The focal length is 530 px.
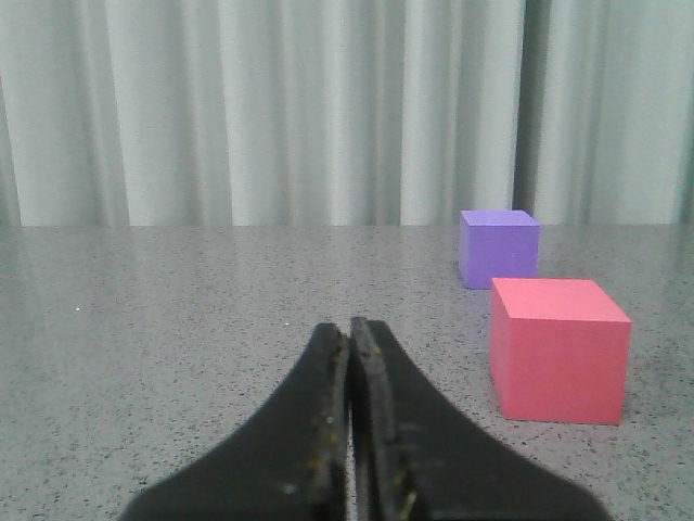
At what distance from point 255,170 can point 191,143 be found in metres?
0.101

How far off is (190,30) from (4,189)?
34.5 centimetres

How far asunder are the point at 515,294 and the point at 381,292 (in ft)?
0.612

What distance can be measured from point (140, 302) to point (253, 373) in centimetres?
17.7

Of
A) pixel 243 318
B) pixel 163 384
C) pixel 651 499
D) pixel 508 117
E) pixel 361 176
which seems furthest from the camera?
pixel 361 176

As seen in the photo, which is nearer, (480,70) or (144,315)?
(144,315)

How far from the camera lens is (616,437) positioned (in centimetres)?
27.7

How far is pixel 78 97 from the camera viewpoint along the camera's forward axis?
71.7 cm

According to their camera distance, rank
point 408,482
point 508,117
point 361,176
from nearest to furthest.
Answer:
point 408,482, point 508,117, point 361,176

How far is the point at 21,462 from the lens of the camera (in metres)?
0.269

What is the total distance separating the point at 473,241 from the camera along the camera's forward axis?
18.55 inches

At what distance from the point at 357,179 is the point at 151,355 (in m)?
0.408

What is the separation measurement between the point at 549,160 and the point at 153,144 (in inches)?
20.55

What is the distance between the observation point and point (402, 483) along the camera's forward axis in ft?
0.211

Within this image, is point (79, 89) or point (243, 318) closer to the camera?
point (243, 318)

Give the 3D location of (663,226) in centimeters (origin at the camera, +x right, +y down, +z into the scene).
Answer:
(40.2, -1.3, 68.3)

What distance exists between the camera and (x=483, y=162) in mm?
706

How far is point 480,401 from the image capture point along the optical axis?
311mm

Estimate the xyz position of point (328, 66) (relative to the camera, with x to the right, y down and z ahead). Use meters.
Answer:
(-0.025, -0.214, 0.674)

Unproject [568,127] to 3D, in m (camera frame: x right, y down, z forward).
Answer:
(0.281, -0.138, 0.681)

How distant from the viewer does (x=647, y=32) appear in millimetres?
654

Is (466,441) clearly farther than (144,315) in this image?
No

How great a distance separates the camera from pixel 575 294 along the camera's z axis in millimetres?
305
